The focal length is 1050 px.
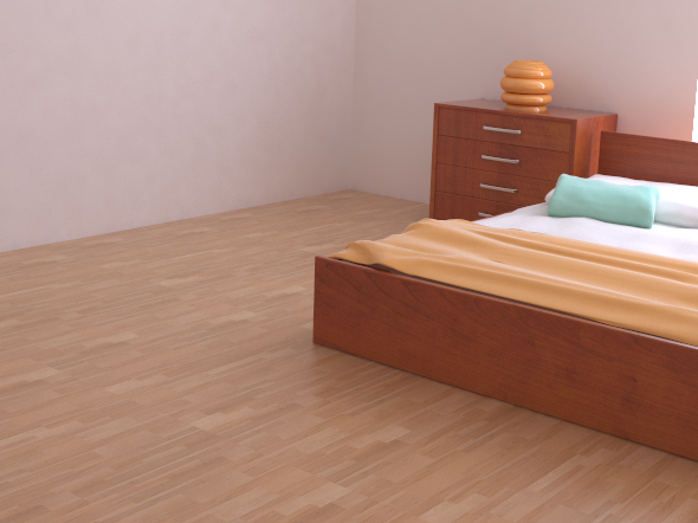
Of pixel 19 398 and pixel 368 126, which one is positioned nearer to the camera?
pixel 19 398

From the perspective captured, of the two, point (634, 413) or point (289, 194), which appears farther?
point (289, 194)

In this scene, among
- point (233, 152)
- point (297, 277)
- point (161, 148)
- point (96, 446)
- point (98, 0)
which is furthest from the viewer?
point (233, 152)

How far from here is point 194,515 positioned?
2.37m

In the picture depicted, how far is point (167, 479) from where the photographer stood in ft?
8.32

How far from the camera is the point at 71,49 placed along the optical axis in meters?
4.62

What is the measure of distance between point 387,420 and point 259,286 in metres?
1.37

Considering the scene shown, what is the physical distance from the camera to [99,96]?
15.7ft

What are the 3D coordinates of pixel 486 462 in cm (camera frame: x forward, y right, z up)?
(266, 35, -50)

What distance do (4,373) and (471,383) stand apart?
1.38 meters

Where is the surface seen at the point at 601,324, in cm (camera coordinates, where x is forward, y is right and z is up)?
(280, 68, -17)

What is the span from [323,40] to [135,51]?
4.26 feet

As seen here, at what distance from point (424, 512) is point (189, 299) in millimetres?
1785

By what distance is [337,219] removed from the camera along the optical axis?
541cm

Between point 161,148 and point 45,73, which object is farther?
point 161,148

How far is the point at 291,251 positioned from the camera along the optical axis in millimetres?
4723

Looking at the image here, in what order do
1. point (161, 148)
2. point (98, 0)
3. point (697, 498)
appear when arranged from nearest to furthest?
point (697, 498), point (98, 0), point (161, 148)

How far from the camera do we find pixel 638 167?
4.74 meters

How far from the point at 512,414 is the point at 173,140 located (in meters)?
2.76

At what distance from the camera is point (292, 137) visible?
579 cm

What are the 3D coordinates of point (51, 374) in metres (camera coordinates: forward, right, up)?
(3.19, -0.88, -0.33)

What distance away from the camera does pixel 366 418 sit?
2913 mm

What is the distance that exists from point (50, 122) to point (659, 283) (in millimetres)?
2786
